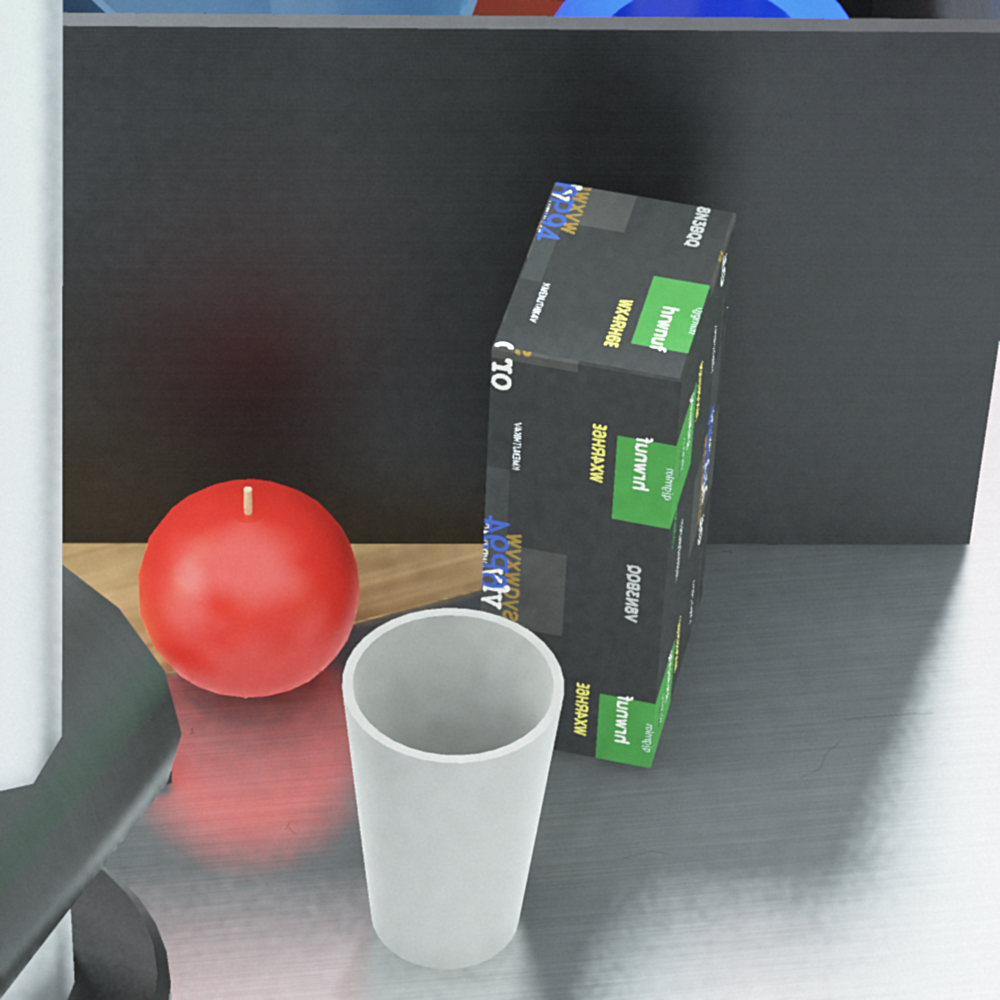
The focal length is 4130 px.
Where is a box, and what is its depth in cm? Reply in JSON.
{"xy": [608, 453], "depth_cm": 128.6}
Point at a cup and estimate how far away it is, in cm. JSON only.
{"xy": [449, 807], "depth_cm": 124.4}
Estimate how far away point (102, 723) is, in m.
1.181
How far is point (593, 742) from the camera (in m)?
1.369
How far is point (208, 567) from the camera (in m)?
1.347
